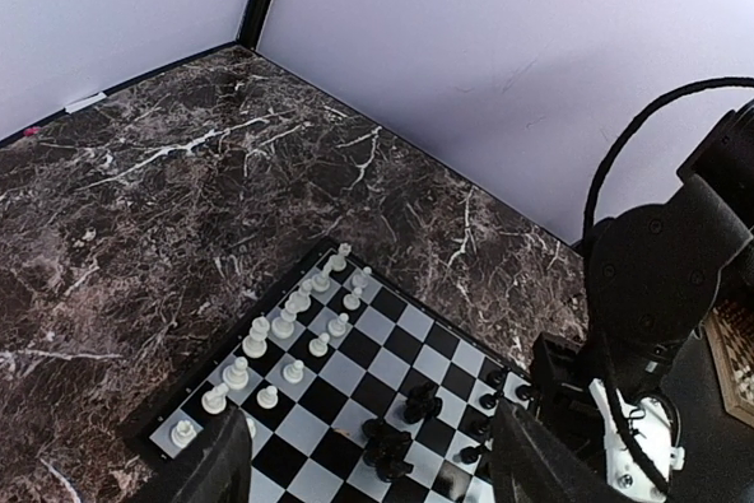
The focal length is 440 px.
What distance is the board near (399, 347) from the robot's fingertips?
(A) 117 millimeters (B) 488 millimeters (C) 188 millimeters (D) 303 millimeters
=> (D) 303 millimeters
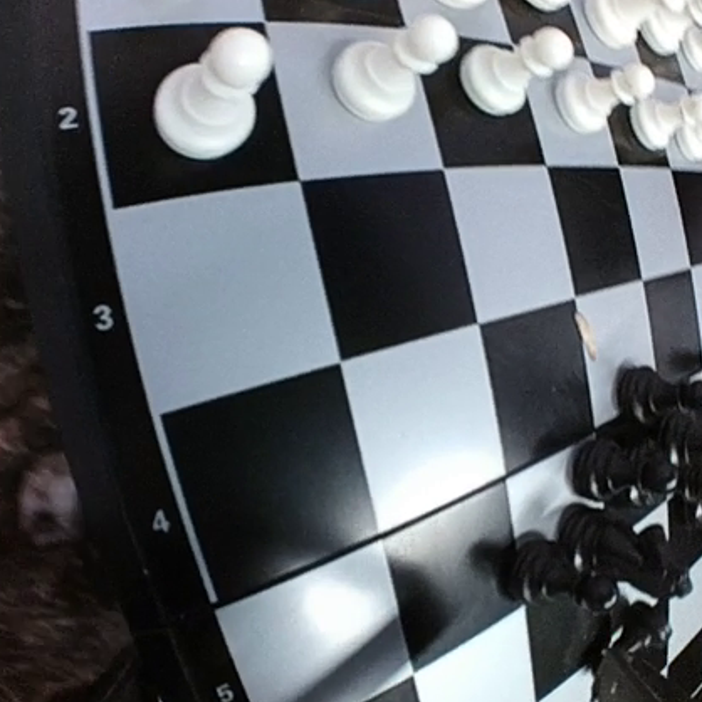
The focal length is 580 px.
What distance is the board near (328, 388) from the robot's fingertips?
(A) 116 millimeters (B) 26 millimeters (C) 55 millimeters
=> (C) 55 millimeters
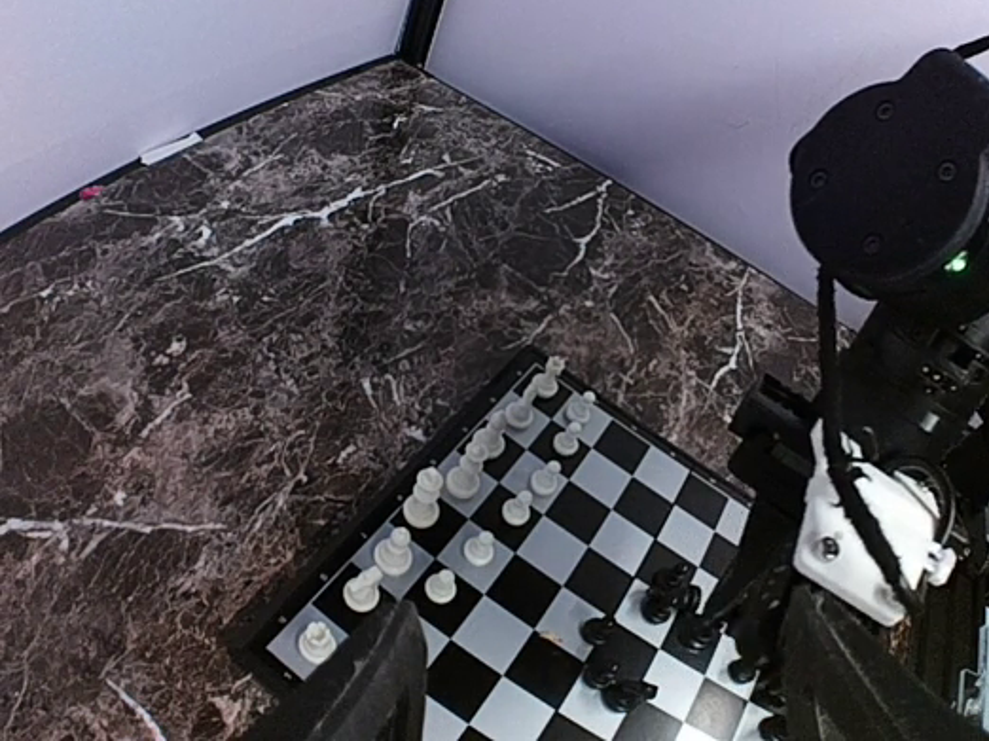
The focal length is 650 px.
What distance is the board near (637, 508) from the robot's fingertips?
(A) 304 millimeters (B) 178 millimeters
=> (A) 304 millimeters
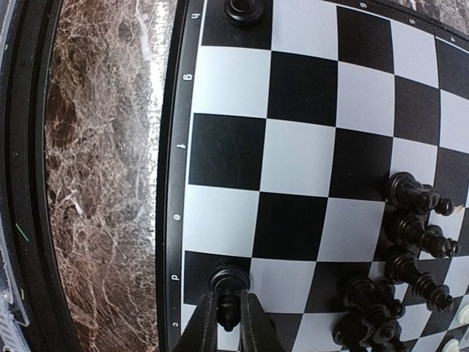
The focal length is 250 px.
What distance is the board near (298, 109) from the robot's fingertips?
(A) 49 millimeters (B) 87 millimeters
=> (B) 87 millimeters
